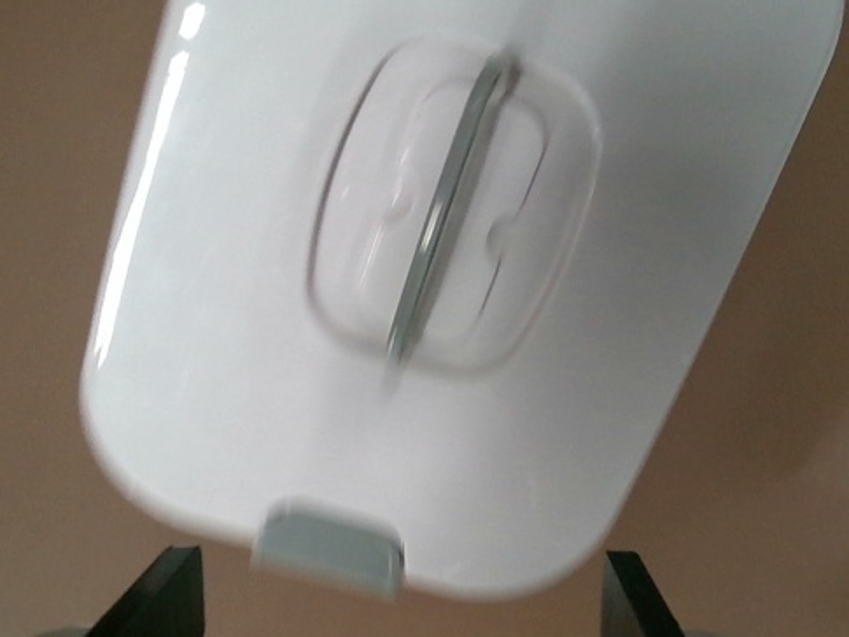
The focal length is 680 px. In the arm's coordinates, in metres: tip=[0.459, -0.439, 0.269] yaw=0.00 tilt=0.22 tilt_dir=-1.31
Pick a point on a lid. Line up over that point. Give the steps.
Lid: pixel (461, 217)
Spot straight below the gripper: (406, 372)
Error right in the picture ≈ 0.025 m
Error up in the picture ≈ 0.062 m
Picture right, in the arm's axes = (cos(yaw), sin(yaw)) = (cos(0.00), sin(0.00)) = (1.000, 0.000)
Picture up, in the arm's axes = (-sin(yaw), cos(yaw)) = (0.000, 1.000)
Move = error right × picture right + error up × picture up = 0.025 × (1.000, 0.000) + 0.062 × (0.000, 1.000) = (0.025, 0.062) m
Target = tip + move = (0.459, -0.439) + (0.025, 0.062) = (0.484, -0.377) m
Length of the move = √(0.025² + 0.062²) = 0.067 m
Lined up to begin with (within 0.02 m)? 0.067 ≥ 0.02, so no
